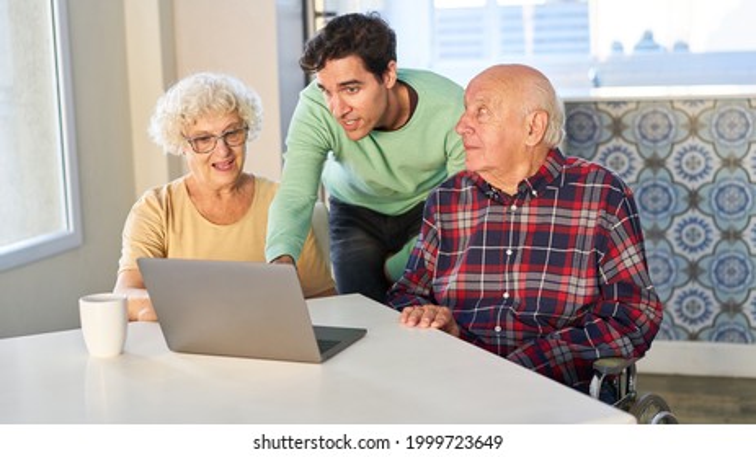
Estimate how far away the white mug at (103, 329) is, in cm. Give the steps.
Endpoints: (103, 293), (103, 358)
Real size: about 10.7 cm
Apparent size = 358 - 293 = 65 px
Focal length: about 1080 px
Distance = focal length * real size / apparent size = 1080 * 10.7 / 65 = 177.8 cm
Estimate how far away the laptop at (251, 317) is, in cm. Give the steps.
Endpoints: (155, 312), (367, 330)
Real size: about 33.9 cm
Apparent size = sqrt((367 - 155)^2 + (330 - 312)^2) = 213 px
Distance = focal length * real size / apparent size = 1080 * 33.9 / 213 = 171.9 cm
